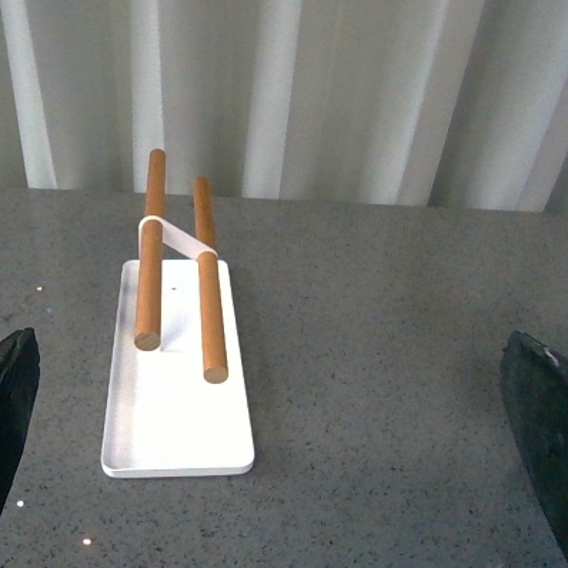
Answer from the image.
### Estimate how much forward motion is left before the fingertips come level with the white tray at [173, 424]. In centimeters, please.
22.2 centimeters more.

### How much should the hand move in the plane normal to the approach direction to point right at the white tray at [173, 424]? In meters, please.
Go 0.038 meters left and 0.269 meters down.

